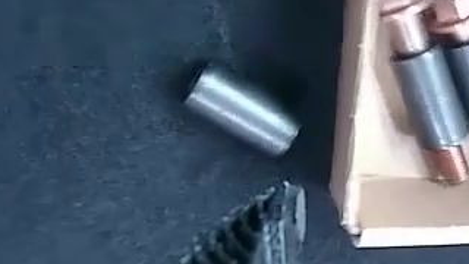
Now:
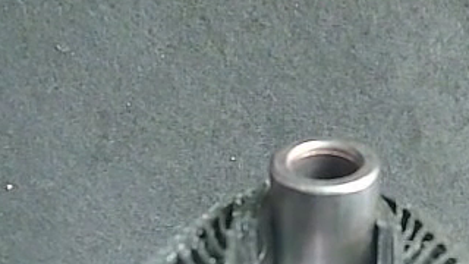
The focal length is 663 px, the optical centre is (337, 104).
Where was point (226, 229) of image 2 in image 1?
on the gripper
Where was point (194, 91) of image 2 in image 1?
out of view
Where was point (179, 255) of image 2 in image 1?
on the gripper
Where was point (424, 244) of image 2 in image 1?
on the gripper
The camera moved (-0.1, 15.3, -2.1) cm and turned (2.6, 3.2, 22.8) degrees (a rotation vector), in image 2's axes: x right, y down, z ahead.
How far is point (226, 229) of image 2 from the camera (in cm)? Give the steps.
In image 1: it moves with the camera, so can't triangulate
Depth by eye ≈ 11.7 cm
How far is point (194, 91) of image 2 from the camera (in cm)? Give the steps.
In image 1: out of view, so can't triangulate
Depth by eye ≈ 25.7 cm
